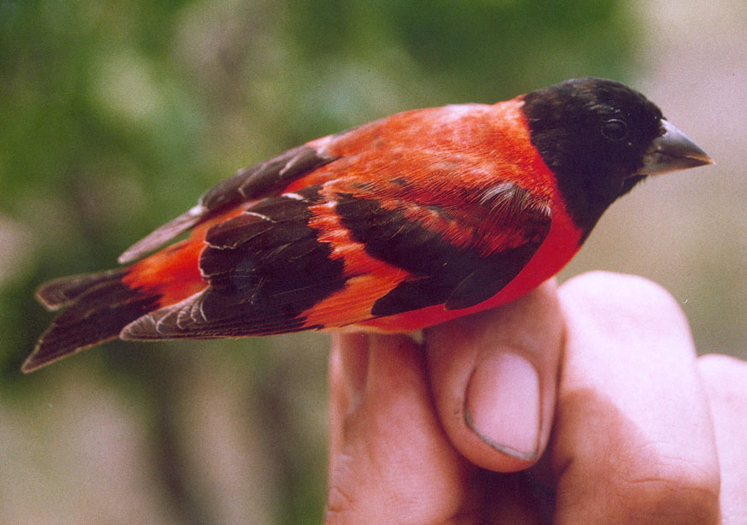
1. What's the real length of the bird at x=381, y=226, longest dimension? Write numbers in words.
ten centimetres
